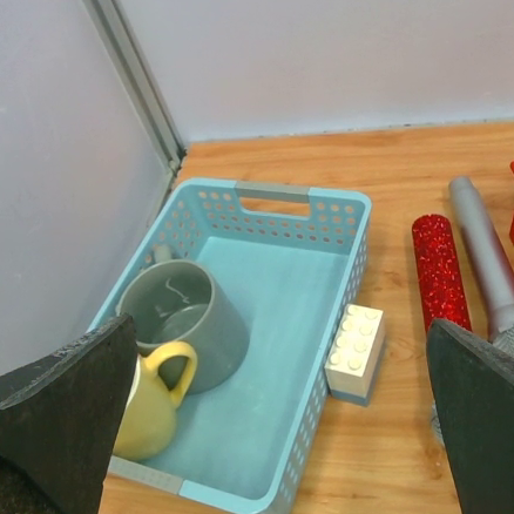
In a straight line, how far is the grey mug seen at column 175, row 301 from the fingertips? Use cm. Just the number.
34.7

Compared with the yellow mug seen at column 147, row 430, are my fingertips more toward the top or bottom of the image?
top

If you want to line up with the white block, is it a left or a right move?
right

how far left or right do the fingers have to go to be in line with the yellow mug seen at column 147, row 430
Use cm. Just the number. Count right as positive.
-10.9

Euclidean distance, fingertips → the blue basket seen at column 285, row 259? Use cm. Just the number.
40.6

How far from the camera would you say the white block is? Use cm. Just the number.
40.4

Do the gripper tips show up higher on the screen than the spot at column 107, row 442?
yes

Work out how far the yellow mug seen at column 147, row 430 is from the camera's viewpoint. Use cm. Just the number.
40.3

